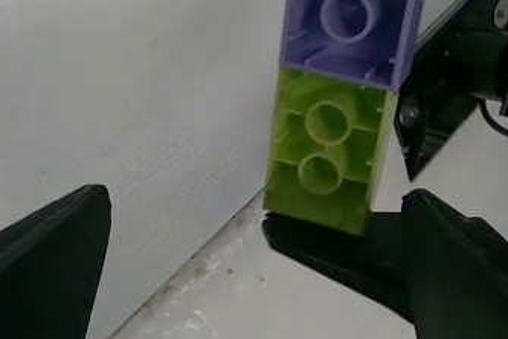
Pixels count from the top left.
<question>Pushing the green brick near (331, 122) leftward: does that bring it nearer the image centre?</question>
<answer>yes</answer>
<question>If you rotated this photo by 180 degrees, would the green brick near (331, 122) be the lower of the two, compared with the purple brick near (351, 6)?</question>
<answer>no</answer>
